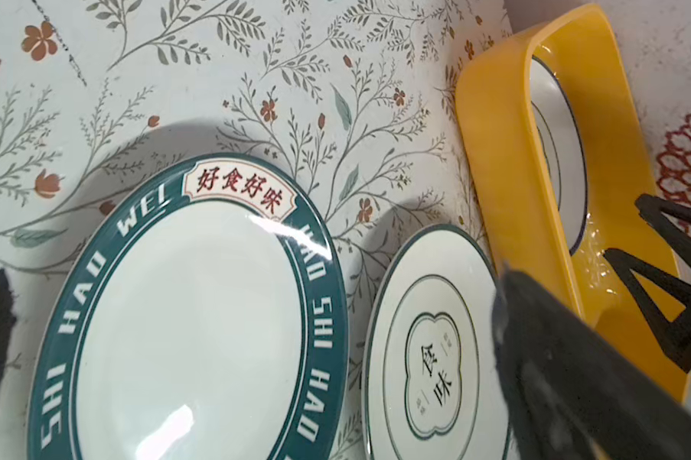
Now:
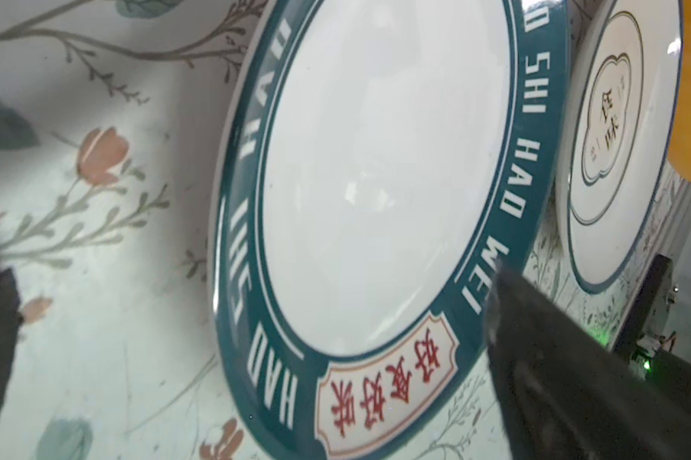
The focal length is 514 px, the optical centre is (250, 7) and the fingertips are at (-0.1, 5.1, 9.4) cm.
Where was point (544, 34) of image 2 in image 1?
[324, 282]
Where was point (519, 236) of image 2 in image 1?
[312, 458]
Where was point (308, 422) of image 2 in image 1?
out of view
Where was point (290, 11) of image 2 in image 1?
[103, 246]
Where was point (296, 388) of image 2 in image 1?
out of view
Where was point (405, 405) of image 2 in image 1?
out of view
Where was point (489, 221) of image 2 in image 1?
[285, 443]
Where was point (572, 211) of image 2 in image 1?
out of view
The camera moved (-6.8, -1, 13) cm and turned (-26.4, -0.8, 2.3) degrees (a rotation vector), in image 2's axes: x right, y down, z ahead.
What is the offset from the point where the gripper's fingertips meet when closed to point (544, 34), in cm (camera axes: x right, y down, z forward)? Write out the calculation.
Match in image 1: (324, 282)
Lens distortion: small
Without the rotation = (324, 282) rotated by (26.4, 0.8, -2.3) degrees = (328, 20)
Parallax in x = 328 − 544 = -216 px
Pixels from centre = 328 − 250 = 78 px
Depth = (focal length × move right − pixels from centre × move ahead) ÷ parallax = (514 × (-6.8) − 78 × 13) ÷ (-216) = (-3495.2 − 1014) ÷ (-216) = -4509.2 ÷ (-216) = 20.9 cm
Right of the camera ≈ 12.1 cm
Down from the camera ≈ 1.0 cm
From the fingertips = (right, down, depth) − fingertips = (12.1, 1.0, 20.9) − (-0.1, 5.1, 9.4) = (12.2, -4.1, 11.5) cm
Between the fingers? no
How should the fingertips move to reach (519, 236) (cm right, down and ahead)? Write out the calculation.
Match in image 1: (312, 458)
Lens distortion: small
Without the rotation = (312, 458) rotated by (26.4, 0.8, -2.3) degrees = (315, 142)
Parallax in x = 315 − 519 = -204 px
Pixels from centre = 315 − 250 = 65 px
Depth = (focal length × move right − pixels from centre × move ahead) ÷ parallax = (514 × (-6.8) − 65 × 13) ÷ (-204) = (-3495.2 − 845) ÷ (-204) = -4340.2 ÷ (-204) = 21.3 cm
Right of the camera ≈ 11.3 cm
Down from the camera ≈ 9.0 cm
From the fingertips = (right, down, depth) − fingertips = (11.3, 9.0, 21.3) − (-0.1, 5.1, 9.4) = (11.4, 3.9, 11.9) cm
Between the fingers? no
